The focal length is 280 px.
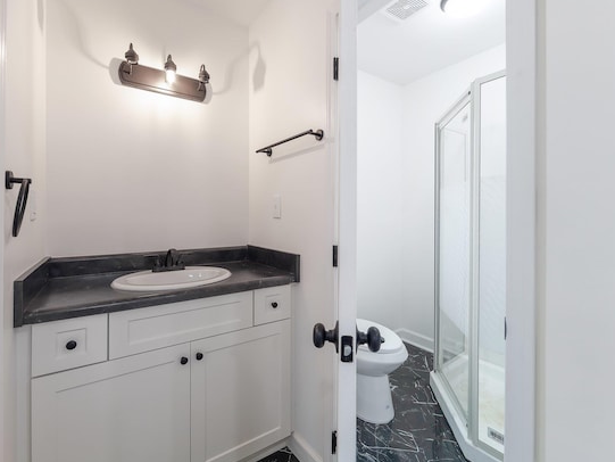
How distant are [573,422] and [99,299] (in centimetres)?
127

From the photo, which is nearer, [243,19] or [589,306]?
[589,306]

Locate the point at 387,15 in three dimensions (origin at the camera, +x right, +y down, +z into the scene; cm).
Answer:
(48, -134, 179)

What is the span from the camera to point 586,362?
1.55ft

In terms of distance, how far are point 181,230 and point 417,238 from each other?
2.06 metres

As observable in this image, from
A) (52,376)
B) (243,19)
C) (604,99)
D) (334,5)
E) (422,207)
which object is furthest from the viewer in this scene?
(422,207)

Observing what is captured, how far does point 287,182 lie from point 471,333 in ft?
4.40

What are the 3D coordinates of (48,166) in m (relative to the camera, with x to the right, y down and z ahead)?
(-1.25, -0.31, 1.23)

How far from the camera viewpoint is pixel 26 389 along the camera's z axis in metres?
0.81

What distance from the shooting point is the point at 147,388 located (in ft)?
3.36

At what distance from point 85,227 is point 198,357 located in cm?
90

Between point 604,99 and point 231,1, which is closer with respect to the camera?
point 604,99

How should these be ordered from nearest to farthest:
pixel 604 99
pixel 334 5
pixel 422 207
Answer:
pixel 604 99, pixel 334 5, pixel 422 207

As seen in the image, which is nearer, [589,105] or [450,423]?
[589,105]

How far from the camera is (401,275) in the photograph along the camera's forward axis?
2.80m

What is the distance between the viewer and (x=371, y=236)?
2.57 metres

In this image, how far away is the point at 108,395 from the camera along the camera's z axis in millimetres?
945

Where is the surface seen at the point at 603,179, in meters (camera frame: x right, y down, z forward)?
(0.44, -0.08, 0.46)

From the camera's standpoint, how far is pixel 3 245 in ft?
2.27

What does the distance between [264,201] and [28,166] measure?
1.10 m

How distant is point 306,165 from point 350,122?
667mm

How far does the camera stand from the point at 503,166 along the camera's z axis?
1.81 meters

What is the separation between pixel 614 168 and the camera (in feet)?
1.46
